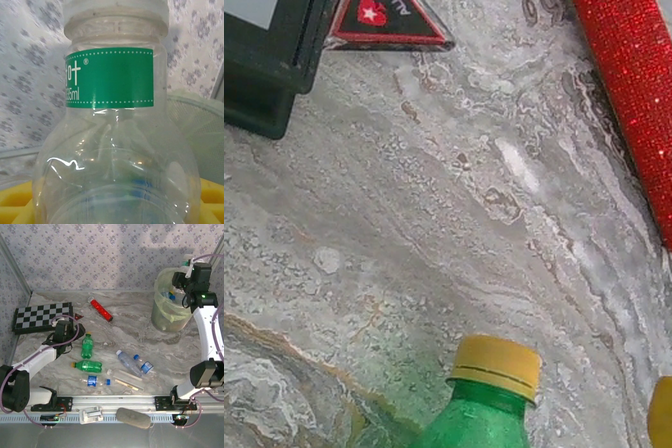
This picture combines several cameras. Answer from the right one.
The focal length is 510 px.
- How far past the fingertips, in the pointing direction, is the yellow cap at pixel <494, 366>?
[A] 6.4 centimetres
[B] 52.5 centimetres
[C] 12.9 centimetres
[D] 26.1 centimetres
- A
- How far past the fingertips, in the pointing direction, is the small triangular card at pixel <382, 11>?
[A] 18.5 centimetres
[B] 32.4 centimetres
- A
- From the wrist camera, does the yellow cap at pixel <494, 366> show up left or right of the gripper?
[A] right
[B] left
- A
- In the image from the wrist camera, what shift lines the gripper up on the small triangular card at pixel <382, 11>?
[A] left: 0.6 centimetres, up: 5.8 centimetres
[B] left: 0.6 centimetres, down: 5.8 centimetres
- A
